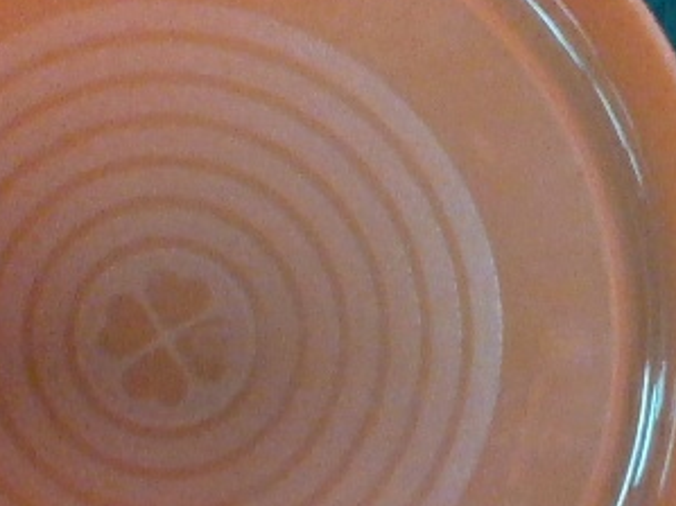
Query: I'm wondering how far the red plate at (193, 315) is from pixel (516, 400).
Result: 5.6 centimetres.
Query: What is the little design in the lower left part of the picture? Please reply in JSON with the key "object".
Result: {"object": "four-leaf clover"}
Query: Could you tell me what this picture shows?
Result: It is a close-up of an orange plate with pale concentric rings around a four-leaf clover design, with a shiny curved edge on the right.
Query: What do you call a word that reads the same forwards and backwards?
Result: A word that reads the same both ways is called a palindrome.
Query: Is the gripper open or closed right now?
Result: Can't tell, it isn't in view.
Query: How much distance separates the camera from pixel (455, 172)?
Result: 22.7 centimetres.
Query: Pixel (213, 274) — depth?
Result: 23.0 centimetres.
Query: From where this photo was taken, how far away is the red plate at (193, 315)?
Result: 23.0 centimetres.
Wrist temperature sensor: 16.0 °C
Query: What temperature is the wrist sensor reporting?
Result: The wrist sensor reports 16.0 °C.
